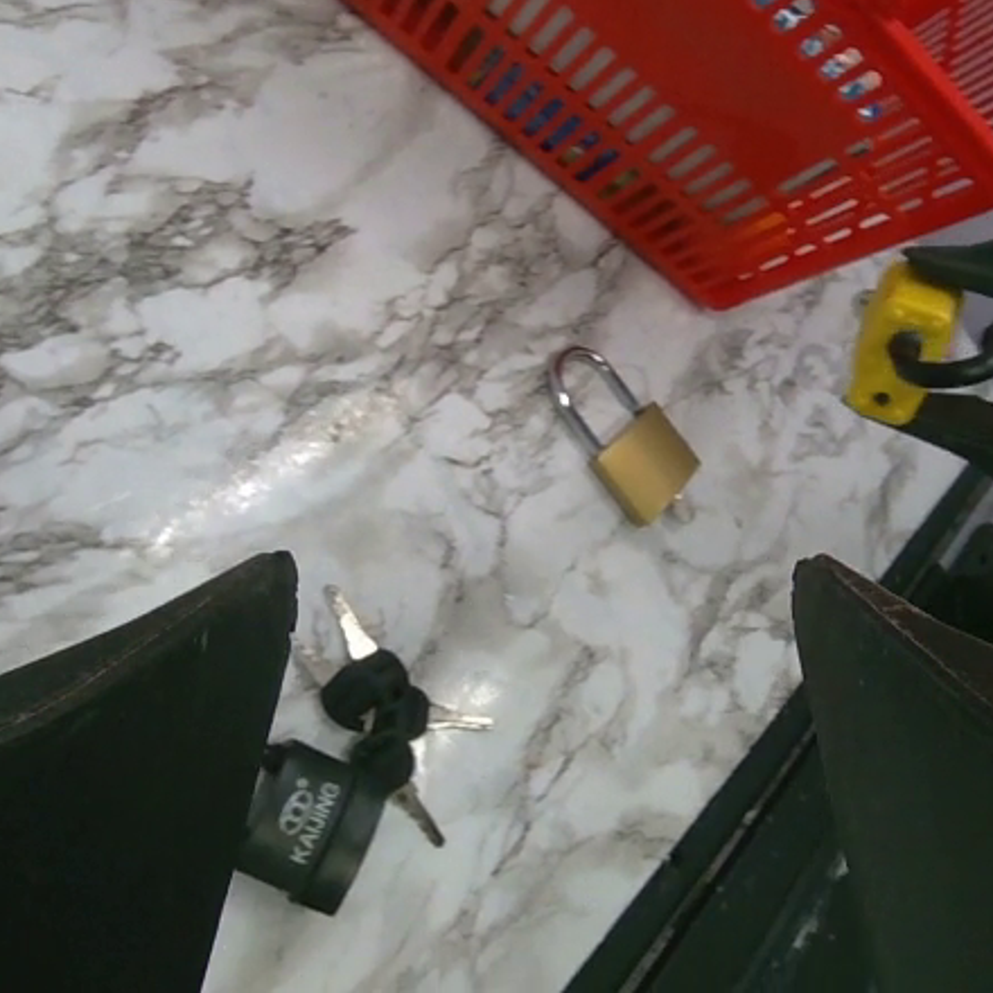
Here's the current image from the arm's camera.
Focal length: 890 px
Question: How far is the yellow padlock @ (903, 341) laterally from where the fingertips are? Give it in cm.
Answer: right: 11.3 centimetres

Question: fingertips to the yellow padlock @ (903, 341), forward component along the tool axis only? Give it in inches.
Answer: 5.2 inches

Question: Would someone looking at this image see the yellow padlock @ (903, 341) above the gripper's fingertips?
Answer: yes

